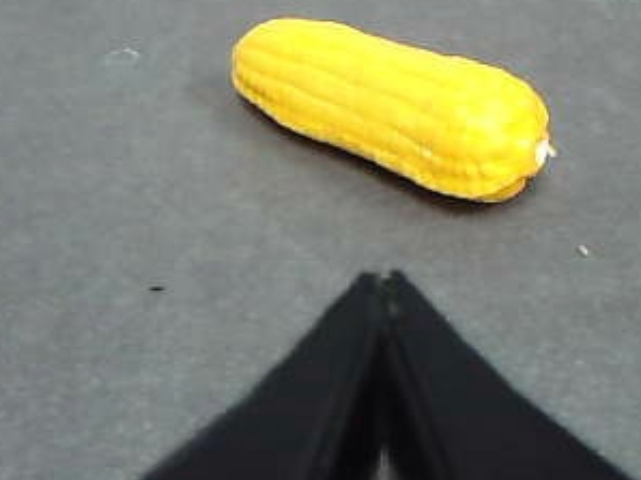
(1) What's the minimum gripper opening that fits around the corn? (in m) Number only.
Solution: 0.042
